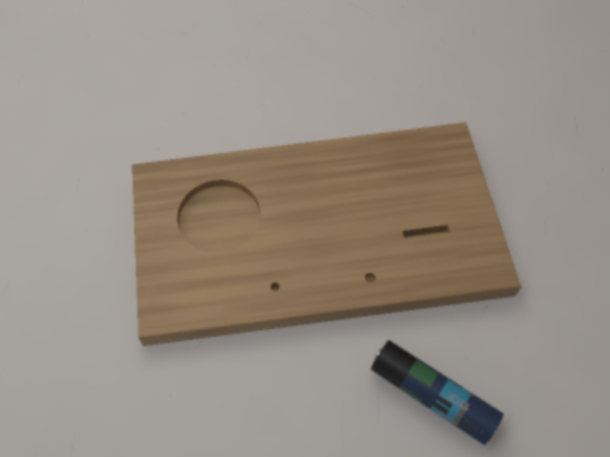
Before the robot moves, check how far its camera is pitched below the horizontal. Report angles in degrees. 62 degrees
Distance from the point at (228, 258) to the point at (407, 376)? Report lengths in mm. 114 mm
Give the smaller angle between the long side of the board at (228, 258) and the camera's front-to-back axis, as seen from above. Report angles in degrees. 80 degrees
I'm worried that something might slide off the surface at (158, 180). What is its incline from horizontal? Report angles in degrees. 0 degrees
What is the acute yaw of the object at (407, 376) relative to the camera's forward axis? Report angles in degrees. 57 degrees
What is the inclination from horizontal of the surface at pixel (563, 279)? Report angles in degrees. 0 degrees
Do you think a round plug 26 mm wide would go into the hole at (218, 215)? Yep
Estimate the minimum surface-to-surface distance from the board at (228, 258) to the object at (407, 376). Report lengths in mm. 18 mm
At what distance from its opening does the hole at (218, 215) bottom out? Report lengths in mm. 7 mm
